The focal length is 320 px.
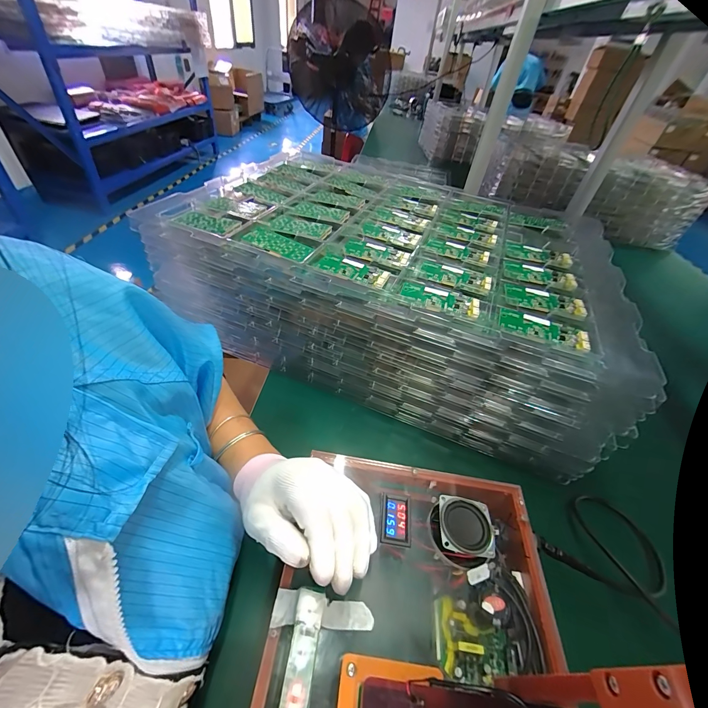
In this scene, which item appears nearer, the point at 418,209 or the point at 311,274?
the point at 311,274

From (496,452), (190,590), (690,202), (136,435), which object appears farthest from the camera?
(690,202)

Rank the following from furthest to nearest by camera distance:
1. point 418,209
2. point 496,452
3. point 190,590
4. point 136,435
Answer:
1. point 418,209
2. point 496,452
3. point 190,590
4. point 136,435

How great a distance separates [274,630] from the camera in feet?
0.82

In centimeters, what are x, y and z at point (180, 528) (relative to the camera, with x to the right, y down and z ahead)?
(-11.7, 11.7, 21.5)

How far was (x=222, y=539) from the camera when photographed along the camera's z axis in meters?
0.25

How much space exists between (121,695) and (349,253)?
0.45 m

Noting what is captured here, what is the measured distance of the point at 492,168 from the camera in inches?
43.34

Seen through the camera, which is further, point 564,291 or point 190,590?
point 564,291

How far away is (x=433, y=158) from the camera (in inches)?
64.31

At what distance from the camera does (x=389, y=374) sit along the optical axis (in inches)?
17.36

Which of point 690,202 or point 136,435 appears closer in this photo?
point 136,435

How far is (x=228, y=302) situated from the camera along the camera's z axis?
47.0cm

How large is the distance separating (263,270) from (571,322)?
386 mm

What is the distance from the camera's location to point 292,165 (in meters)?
0.68

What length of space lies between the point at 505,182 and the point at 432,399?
0.99 metres

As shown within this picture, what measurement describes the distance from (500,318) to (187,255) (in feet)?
1.37

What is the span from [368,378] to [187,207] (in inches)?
15.29

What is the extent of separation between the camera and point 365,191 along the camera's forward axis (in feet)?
2.04

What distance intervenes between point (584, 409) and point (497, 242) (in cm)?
29.9

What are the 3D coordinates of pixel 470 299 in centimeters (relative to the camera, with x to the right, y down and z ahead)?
(14.3, -6.7, 39.4)

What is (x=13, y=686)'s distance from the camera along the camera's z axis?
13.5cm

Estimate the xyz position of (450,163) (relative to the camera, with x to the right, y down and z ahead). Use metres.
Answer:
(0.450, -0.890, 1.502)
